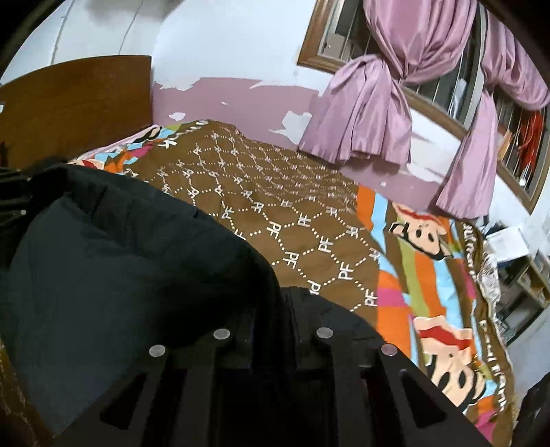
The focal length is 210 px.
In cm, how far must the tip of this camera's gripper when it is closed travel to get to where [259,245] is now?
26.3

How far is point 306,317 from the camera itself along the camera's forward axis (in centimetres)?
8.7

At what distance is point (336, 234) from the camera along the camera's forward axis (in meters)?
0.41

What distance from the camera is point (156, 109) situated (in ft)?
3.31

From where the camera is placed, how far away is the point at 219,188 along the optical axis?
0.48 metres

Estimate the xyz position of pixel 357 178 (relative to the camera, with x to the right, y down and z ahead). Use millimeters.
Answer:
(420, -296, 948)

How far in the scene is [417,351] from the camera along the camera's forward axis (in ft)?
0.83

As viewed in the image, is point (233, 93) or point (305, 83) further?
point (233, 93)

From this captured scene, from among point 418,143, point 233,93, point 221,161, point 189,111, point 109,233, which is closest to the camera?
point 109,233

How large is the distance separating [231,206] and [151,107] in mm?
1109

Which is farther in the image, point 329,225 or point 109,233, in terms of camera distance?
point 329,225

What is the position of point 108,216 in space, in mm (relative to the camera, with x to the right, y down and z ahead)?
(-117, -16, 118)

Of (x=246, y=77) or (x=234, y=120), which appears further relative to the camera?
(x=234, y=120)

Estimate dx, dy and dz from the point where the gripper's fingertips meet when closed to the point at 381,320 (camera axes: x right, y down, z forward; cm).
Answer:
(17.5, 9.4, 16.0)

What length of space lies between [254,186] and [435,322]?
60.5 centimetres

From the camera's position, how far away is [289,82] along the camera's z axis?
0.78 metres

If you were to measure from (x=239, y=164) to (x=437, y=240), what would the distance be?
83.6 centimetres

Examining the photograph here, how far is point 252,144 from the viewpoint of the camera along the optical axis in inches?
32.39

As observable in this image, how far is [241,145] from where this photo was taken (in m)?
0.76

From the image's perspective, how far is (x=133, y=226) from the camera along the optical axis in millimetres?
120

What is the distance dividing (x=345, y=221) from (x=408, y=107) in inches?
28.88

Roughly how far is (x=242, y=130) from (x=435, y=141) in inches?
38.51

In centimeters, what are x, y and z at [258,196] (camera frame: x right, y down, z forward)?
(-3.1, -10.0, 49.3)

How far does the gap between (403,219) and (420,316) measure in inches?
18.51

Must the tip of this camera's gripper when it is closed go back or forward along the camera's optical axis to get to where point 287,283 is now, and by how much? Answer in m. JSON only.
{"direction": "forward", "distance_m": 0.221}

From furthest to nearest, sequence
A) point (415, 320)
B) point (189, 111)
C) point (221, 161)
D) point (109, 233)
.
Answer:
point (189, 111) → point (221, 161) → point (415, 320) → point (109, 233)

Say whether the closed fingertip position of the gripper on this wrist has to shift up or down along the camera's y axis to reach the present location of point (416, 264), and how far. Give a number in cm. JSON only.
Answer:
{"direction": "down", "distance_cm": 4.7}
